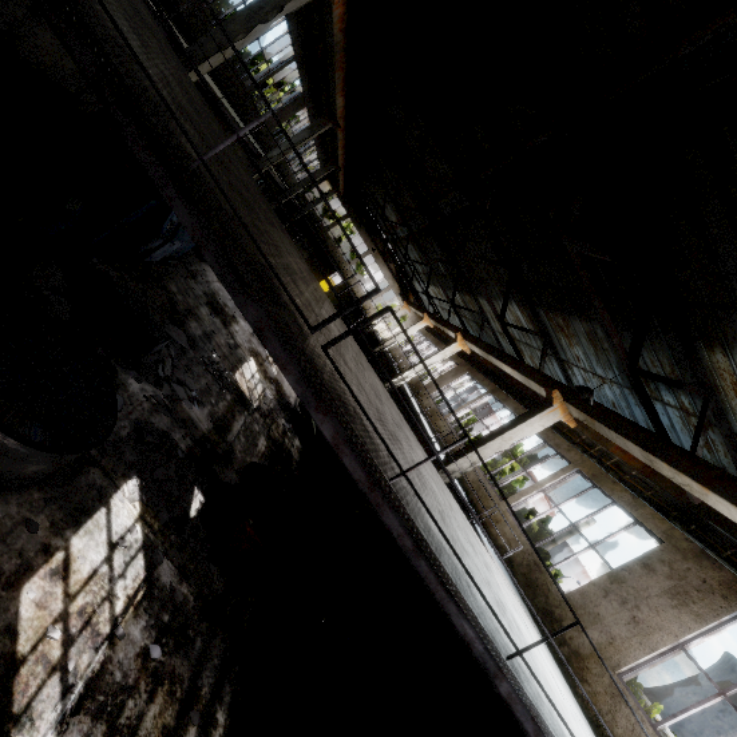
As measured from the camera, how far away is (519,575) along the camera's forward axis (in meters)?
11.9

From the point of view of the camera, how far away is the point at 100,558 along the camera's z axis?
18.0 feet

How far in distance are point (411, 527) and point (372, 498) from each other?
0.35 m

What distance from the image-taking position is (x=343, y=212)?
47833 mm

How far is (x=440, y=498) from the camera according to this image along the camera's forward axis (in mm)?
6220

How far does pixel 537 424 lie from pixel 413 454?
23.6 feet

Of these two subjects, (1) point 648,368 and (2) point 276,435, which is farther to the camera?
(2) point 276,435

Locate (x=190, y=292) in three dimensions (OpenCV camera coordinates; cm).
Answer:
(-572, -246, 1333)

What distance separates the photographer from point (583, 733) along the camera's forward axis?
21.0 feet

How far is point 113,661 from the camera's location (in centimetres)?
495

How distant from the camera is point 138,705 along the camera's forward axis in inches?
196

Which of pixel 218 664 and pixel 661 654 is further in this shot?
pixel 661 654

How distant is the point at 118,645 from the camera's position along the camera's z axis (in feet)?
16.8

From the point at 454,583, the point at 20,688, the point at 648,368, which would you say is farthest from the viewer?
the point at 648,368

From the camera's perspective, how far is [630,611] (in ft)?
31.6

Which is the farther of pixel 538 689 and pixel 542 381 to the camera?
pixel 542 381

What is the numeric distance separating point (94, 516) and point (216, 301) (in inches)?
418

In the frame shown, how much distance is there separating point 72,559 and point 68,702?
1.42m

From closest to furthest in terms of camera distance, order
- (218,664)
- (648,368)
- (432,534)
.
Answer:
(432,534)
(218,664)
(648,368)

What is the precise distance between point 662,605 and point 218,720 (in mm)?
8801

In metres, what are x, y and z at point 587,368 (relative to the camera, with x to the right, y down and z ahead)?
(7.00, -0.04, 14.12)

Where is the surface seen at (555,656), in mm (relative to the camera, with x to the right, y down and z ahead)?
(3956, 6098, 9665)

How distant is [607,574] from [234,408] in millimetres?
10090
